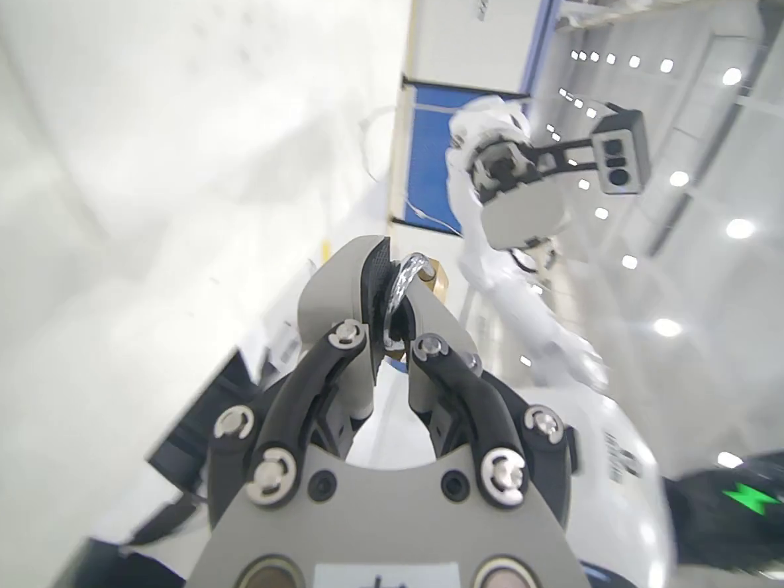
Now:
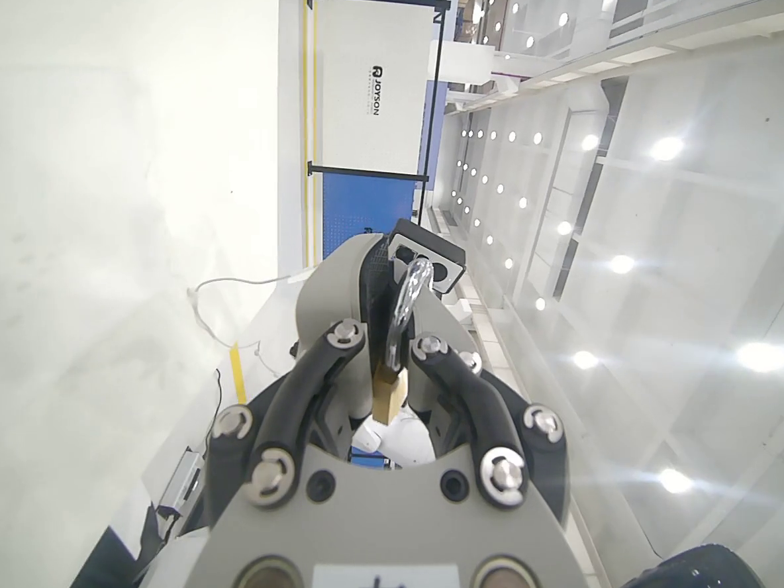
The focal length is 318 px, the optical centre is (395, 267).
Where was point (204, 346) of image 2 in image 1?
[342, 189]
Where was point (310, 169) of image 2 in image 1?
[403, 81]
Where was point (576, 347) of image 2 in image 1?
[661, 313]
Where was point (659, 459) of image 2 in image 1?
[725, 444]
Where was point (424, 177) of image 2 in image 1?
[526, 98]
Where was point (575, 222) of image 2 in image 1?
[694, 172]
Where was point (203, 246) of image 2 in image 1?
[354, 90]
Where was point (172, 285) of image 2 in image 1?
[334, 114]
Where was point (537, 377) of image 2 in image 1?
[607, 336]
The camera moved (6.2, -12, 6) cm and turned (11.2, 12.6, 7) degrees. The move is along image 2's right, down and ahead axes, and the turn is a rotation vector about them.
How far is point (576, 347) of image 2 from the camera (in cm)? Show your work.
Same point in image 1: (661, 313)
Lens distortion: too large to triangulate
Depth by eye: about 596.4 cm
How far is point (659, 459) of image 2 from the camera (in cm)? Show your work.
Same point in image 1: (725, 444)
Lens distortion: too large to triangulate
Depth by eye: about 441.1 cm
